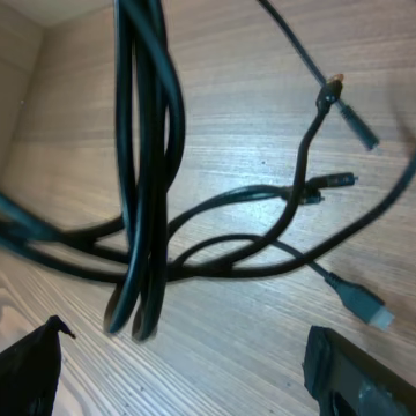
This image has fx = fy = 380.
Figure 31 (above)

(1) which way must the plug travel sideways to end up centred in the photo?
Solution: left
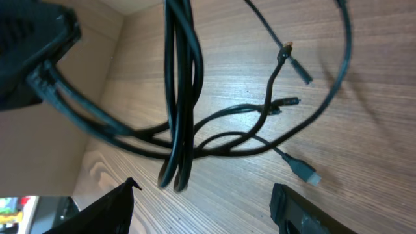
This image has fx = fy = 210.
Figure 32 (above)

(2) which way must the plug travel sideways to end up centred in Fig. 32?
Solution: left
